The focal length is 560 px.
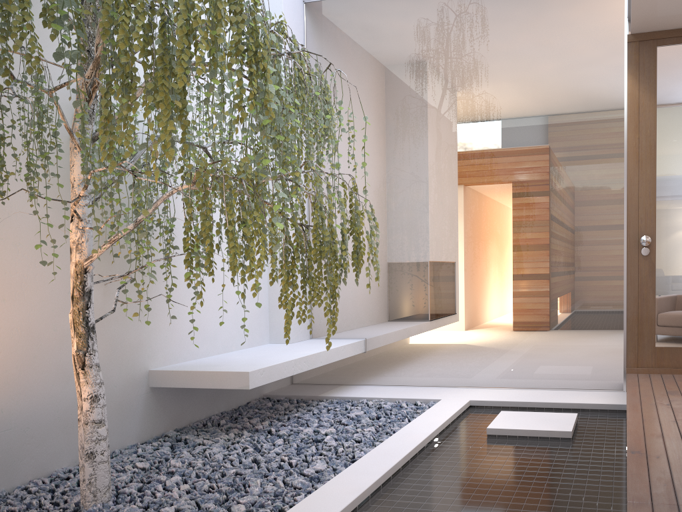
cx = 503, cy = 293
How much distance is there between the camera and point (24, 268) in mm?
2650

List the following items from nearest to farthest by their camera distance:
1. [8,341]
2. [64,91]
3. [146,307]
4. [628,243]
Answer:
[8,341] < [64,91] < [146,307] < [628,243]

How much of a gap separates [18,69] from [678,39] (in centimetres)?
383

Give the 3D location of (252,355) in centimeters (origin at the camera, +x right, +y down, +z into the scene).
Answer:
(-169, 42, 386)

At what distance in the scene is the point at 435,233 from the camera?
4.43 meters

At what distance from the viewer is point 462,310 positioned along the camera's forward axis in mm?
4415

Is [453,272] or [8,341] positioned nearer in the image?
[8,341]

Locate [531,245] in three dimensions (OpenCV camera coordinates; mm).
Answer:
(246, -368, 4270)

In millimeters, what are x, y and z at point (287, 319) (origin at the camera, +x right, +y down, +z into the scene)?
(-886, 105, 2353)

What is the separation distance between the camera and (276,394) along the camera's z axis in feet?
14.4

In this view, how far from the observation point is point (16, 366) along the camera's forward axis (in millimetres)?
2619

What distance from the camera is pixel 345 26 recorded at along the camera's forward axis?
14.9ft

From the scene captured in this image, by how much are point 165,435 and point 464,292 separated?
2187 mm

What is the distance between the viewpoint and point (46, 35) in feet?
9.02

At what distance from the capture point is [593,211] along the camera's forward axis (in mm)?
4156

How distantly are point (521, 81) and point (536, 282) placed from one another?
1527 mm

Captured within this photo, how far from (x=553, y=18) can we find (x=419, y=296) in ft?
7.61

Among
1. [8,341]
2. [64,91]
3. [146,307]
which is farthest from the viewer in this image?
[146,307]

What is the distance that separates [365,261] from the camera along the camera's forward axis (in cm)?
458

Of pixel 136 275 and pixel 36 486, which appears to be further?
pixel 136 275

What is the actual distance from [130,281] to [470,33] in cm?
291

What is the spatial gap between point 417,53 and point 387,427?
2865 millimetres

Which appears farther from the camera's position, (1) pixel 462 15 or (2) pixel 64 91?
(1) pixel 462 15
